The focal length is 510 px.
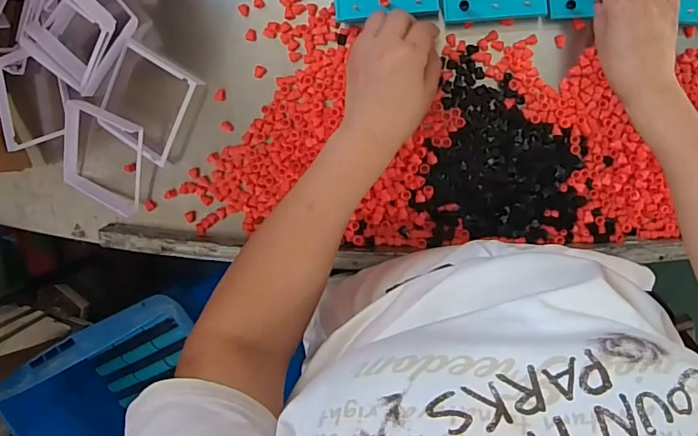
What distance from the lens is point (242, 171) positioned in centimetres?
53.0

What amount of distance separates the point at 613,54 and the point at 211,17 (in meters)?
0.406

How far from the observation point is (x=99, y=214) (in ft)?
1.948

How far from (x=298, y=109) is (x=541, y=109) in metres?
0.240

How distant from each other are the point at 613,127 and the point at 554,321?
0.266 meters

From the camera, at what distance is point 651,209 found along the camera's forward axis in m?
0.459

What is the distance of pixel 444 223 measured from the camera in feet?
1.650

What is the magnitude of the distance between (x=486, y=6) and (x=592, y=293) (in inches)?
11.02

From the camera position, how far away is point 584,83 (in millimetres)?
446

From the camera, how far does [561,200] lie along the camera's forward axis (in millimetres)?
474

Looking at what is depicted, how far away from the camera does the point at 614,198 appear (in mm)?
467

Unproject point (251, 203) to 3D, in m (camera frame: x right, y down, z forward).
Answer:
(-0.103, -0.013, 0.533)

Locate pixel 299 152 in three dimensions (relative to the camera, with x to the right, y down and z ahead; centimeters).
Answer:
(-5.0, -6.4, 50.8)

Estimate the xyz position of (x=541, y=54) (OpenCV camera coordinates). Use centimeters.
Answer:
(18.7, -15.7, 45.4)

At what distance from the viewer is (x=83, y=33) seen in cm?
58.5

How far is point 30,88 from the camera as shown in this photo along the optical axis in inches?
23.85
